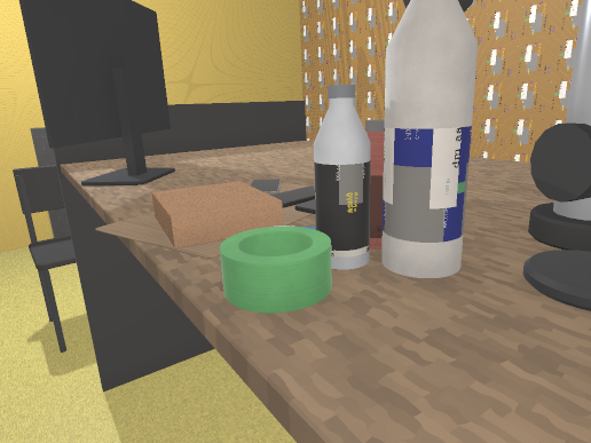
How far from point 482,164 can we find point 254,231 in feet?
2.923

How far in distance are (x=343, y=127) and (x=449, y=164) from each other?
0.371 ft

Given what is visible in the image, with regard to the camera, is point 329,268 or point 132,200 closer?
point 329,268

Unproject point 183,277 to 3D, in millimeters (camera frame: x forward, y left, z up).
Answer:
(453, 124, -62)

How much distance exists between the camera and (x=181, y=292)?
42.4cm

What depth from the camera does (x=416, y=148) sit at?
0.389m

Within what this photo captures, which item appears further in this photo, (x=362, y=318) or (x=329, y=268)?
(x=329, y=268)

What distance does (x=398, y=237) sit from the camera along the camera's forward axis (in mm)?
426

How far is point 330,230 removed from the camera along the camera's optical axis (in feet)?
1.464

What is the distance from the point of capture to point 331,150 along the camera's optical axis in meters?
0.420

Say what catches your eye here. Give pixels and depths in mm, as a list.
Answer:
- monitor (89, 63): 924 mm
- box (214, 212): 553 mm
- bottle (427, 127): 380 mm

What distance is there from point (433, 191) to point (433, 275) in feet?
0.296

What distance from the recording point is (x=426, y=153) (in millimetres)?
387

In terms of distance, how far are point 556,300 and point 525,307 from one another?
0.035 metres

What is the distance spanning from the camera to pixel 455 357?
29.3 cm

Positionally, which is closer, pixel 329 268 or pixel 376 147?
pixel 329 268

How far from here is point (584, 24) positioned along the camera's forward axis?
1.455 ft

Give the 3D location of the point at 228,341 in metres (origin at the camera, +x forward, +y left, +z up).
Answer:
(0.332, 0.055, -0.098)
